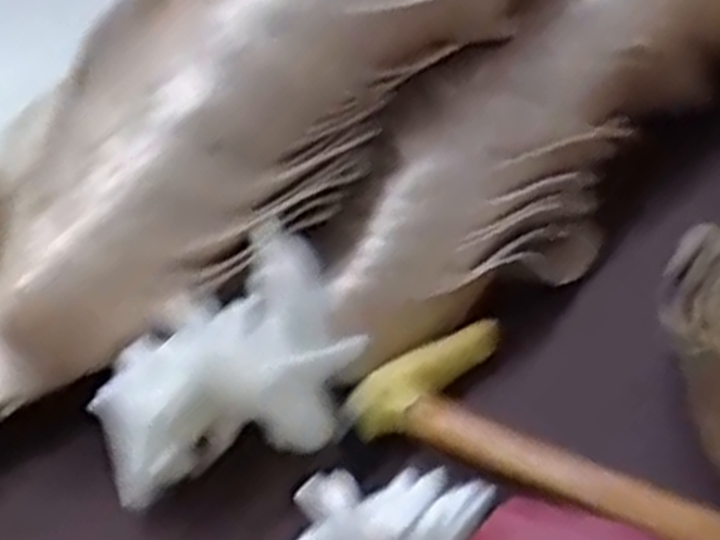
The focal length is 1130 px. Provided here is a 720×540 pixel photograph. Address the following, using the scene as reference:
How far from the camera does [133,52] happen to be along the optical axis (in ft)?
2.038

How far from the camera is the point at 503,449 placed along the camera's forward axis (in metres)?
0.558

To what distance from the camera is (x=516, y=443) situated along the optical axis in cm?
55.5

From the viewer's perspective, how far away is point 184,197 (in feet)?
1.889

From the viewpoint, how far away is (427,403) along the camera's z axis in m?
0.583

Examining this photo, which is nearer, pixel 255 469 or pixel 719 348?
pixel 719 348

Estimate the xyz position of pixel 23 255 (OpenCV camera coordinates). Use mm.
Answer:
(-170, -7, 588)

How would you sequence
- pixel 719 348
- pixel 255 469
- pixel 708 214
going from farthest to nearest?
pixel 708 214, pixel 255 469, pixel 719 348

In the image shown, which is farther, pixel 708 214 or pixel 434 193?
pixel 708 214

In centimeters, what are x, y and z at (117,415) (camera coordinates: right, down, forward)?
(-11.6, 6.9, 55.2)

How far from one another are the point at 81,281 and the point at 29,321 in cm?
3.8

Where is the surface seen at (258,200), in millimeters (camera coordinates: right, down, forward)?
(-53, -36, 596)

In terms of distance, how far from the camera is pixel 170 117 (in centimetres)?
58.3

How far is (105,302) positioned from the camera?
578 millimetres

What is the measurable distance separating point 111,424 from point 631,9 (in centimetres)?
51.1

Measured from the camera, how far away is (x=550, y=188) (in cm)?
66.8

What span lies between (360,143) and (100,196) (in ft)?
0.511

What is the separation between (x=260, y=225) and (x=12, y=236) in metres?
0.133

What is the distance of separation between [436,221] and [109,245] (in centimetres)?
18.3

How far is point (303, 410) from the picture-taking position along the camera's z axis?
1.781ft

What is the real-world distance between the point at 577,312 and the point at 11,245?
448 mm

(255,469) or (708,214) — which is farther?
(708,214)

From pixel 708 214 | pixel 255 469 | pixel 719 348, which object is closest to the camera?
pixel 719 348
